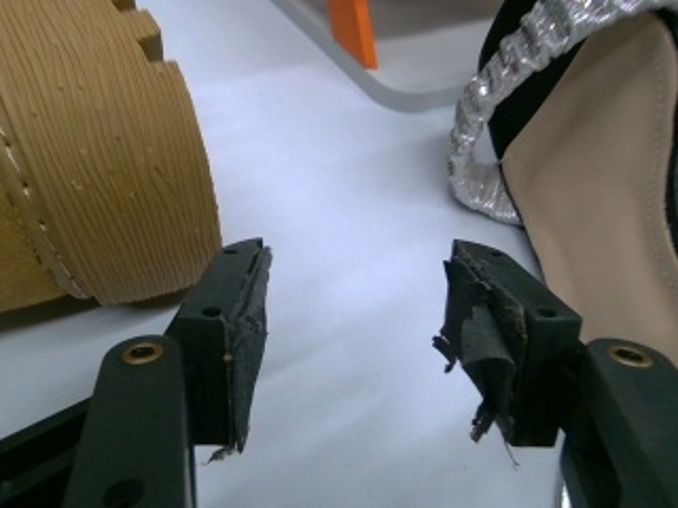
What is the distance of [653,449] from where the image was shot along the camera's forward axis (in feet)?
0.176

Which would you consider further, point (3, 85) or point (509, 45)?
point (509, 45)

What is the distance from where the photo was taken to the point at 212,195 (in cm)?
11.5

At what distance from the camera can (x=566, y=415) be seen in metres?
0.076

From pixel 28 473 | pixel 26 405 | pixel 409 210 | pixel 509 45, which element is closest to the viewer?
pixel 28 473

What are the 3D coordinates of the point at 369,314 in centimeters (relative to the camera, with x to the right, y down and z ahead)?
(1.1, 2.2, 16.7)

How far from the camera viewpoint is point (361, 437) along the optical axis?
0.139 meters

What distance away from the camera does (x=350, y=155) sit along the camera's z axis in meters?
0.224

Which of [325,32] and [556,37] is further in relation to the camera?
[325,32]

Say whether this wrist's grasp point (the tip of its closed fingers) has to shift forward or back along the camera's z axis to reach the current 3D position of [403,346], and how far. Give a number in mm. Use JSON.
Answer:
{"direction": "forward", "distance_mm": 48}

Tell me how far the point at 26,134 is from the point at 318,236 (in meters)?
0.112

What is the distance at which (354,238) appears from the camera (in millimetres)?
190

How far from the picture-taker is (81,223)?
0.101 meters

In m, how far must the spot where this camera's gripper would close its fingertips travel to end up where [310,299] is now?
0.058

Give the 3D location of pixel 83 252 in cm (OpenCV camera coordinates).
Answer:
(-6.0, 0.0, 10.5)

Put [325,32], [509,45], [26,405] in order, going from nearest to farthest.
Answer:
[26,405] < [509,45] < [325,32]

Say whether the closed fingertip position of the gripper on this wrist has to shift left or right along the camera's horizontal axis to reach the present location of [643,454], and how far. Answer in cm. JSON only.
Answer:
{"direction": "right", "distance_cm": 2.9}

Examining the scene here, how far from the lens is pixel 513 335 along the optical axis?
79 millimetres

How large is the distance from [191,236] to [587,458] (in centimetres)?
9.5

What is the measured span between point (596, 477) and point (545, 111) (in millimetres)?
158

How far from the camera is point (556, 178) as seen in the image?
18.1 cm

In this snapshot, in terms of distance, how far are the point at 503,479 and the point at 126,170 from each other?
0.133 meters

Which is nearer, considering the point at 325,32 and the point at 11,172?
the point at 11,172

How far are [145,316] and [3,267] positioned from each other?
54 millimetres

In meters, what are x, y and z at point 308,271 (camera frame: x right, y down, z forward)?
(-0.012, 0.007, 0.176)

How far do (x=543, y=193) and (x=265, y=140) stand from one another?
12.7 centimetres

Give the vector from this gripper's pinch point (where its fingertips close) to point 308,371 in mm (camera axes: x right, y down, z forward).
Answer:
(-16, 32, 37)
